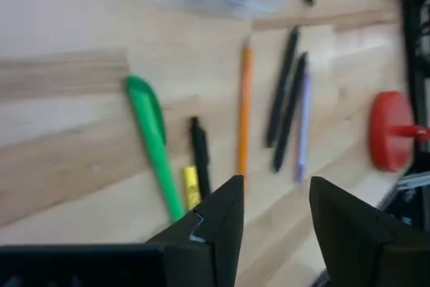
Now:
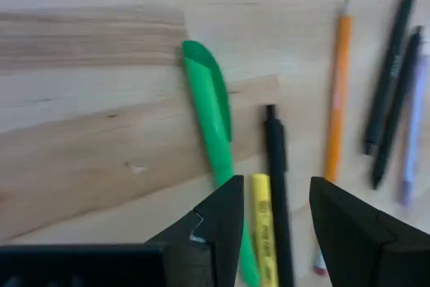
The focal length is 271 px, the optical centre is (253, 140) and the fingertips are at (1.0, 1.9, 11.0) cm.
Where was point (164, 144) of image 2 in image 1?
[116, 149]
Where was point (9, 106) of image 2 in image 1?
[1, 128]
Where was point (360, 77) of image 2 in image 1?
[261, 92]
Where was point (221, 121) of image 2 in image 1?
[158, 131]
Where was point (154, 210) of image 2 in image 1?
[111, 198]
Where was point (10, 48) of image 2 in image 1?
[1, 86]
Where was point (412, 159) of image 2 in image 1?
[305, 148]
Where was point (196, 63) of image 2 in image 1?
[137, 91]
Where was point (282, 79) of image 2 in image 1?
[201, 98]
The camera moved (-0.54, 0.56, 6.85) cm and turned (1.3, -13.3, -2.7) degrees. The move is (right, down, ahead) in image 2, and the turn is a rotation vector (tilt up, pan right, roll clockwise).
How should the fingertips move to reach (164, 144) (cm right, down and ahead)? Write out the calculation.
Match in image 1: (116, 149)
Lens distortion: small
Without the rotation = (116, 149) rotated by (-1.3, 13.3, 2.7) degrees = (187, 150)
Shift in x = 187 - 164 = 23 px
Pixels from centre = 187 - 253 = -66 px
Depth = (focal length * move right - pixels from centre * move ahead) / shift = (271 * (-0.54) - (-66) * 6.85) / 23 = (-146.34 - (-452.1)) / 23 = 305.76 / 23 = 13.3 cm
Right of the camera = (x - centre x) * depth / focal length = (164 - 253) * 13.3 / 271 = -4.4 cm
Down from the camera = (y - centre y) * depth / focal length = (144 - 140) * 13.3 / 271 = 0.2 cm
From the fingertips = (right, down, depth) - fingertips = (-4.4, 0.2, 13.3) - (1.0, 1.9, 11.0) = (-5.4, -1.7, 2.3) cm
If I closed now, would that point be between the fingertips? no
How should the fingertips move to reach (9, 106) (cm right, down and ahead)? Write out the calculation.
Match in image 1: (1, 128)
Lens distortion: small
Without the rotation = (1, 128) rotated by (-1.3, 13.3, 2.7) degrees = (100, 127)
Shift in x = 100 - 9 = 91 px
Pixels from centre = 100 - 253 = -153 px
Depth = (focal length * move right - pixels from centre * move ahead) / shift = (271 * (-0.54) - (-153) * 6.85) / 91 = (-146.34 - (-1048.05)) / 91 = 901.71 / 91 = 9.9 cm
Right of the camera: about -9.1 cm
Down from the camera: about -1.3 cm
From the fingertips = (right, down, depth) - fingertips = (-9.1, -1.3, 9.9) - (1.0, 1.9, 11.0) = (-10.1, -3.2, -1.1) cm
If I closed now, would that point be between the fingertips? no
